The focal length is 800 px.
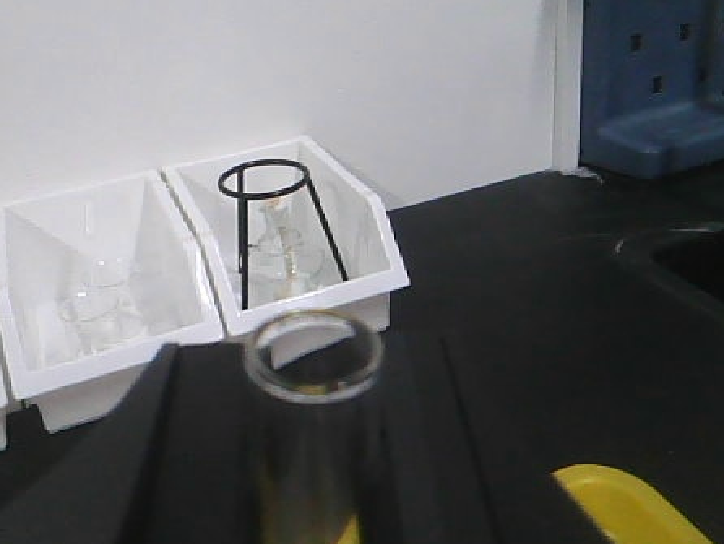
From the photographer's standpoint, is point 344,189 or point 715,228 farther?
point 715,228

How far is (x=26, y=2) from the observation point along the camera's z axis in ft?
2.136

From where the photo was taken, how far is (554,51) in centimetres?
89.9

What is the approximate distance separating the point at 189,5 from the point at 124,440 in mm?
687

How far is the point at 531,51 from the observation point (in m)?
0.888

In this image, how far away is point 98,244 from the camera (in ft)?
2.496

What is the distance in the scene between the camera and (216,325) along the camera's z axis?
60.4 cm

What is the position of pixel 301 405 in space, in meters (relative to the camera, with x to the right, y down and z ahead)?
(-0.007, 0.015, 0.092)

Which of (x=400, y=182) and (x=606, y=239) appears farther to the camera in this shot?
(x=400, y=182)

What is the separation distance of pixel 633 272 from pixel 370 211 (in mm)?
260

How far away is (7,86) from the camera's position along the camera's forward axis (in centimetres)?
67.4

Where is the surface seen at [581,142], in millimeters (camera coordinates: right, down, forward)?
(256, -152, 946)

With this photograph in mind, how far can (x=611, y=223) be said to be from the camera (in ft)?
2.746

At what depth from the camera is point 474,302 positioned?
72.6cm

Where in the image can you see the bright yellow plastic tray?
[651,539]

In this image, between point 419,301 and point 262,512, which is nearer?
point 262,512

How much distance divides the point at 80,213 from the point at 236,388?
2.270 ft

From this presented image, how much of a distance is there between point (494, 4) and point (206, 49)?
0.316 m
